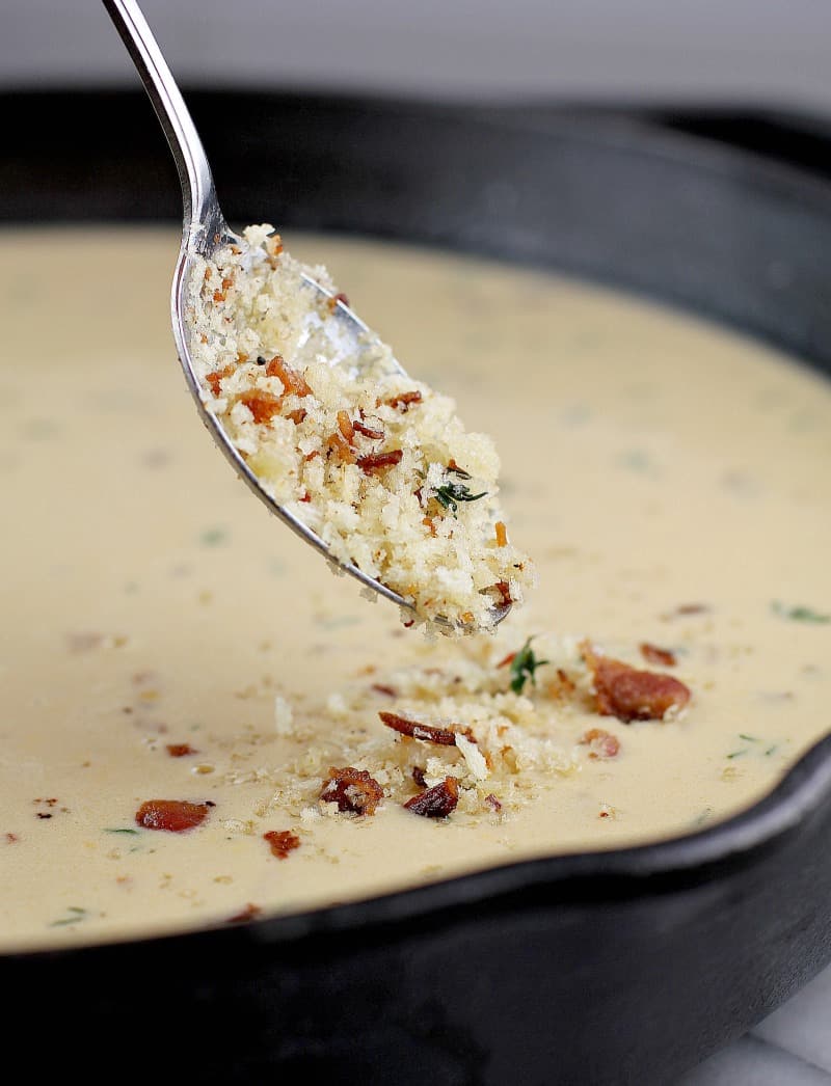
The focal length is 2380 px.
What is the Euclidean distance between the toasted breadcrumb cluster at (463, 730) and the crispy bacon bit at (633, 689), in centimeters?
3.0 cm

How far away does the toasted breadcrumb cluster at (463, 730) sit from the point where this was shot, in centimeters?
32.5 cm

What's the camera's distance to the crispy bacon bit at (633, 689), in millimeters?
341 mm

